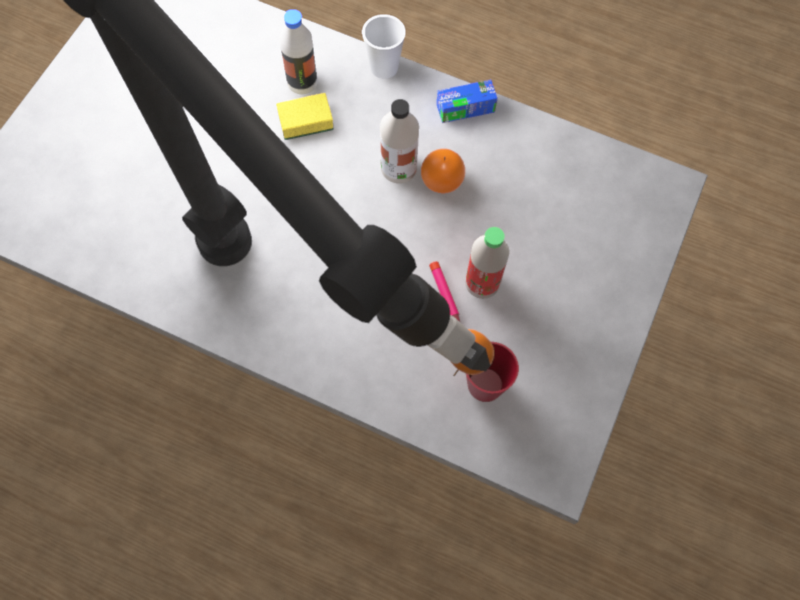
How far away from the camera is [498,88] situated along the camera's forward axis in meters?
2.586

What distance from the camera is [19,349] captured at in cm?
225.1

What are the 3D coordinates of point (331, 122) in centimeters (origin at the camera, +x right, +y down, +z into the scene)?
(-12.4, -32.2, 155.3)

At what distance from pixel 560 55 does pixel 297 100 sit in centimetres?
133.3

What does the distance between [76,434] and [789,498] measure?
70.79 inches

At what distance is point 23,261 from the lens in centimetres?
146.9

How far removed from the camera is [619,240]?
149.9 cm

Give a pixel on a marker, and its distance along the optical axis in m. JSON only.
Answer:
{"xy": [444, 288], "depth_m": 1.441}

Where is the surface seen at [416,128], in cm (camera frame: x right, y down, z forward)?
(2.7, -28.5, 141.9)

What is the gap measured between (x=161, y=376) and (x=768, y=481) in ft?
5.151

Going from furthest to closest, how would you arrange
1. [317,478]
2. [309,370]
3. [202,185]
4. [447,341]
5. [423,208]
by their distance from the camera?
[317,478], [423,208], [309,370], [202,185], [447,341]

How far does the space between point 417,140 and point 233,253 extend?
0.364 metres

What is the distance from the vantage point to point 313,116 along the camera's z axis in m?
1.546

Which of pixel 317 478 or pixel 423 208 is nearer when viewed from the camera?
pixel 423 208

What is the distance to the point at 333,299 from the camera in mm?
922

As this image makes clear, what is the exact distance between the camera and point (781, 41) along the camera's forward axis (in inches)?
105.04

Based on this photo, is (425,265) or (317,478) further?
(317,478)

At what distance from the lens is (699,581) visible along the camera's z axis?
205.3 cm
